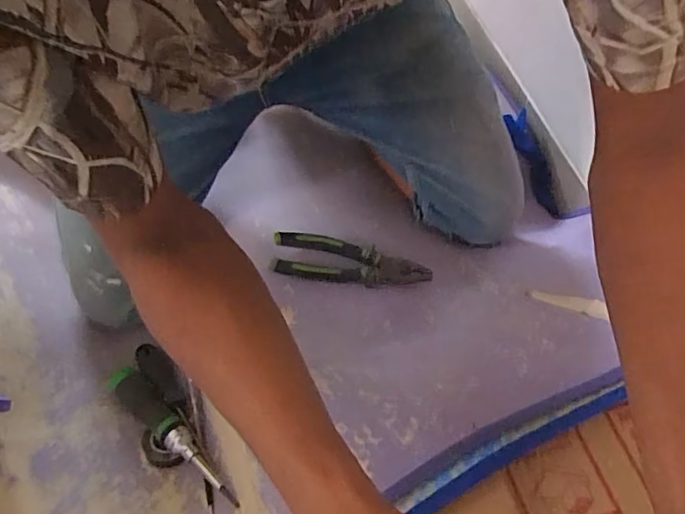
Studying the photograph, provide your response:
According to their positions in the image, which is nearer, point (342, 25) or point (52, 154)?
point (52, 154)

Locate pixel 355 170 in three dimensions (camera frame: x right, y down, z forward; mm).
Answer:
(19, -122, 735)

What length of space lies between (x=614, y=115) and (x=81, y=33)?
0.974ft

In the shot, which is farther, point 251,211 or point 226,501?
point 251,211

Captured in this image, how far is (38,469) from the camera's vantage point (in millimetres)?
528

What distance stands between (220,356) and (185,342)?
0.085 ft

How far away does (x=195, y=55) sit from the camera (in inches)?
13.24

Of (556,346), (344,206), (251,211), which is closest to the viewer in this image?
(556,346)

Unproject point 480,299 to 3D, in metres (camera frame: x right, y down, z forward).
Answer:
(0.173, 0.053, 0.654)

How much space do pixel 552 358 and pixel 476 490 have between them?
0.159 meters

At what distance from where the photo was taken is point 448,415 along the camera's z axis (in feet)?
1.424

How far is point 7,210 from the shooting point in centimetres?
73.9

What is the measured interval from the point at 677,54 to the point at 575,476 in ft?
1.048

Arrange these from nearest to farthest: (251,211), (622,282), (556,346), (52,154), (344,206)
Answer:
(52,154) < (622,282) < (556,346) < (251,211) < (344,206)

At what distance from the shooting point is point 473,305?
64.0 centimetres

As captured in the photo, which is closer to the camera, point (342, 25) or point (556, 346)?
point (342, 25)

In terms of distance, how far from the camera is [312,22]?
1.228 ft

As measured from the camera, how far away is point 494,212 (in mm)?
676

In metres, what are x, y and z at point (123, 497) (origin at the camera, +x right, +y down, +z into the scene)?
(-0.237, 0.261, 0.562)

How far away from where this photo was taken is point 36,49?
235mm

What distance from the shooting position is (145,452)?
1.954 ft

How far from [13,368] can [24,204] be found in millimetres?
304

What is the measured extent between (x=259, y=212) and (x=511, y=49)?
57.6 cm
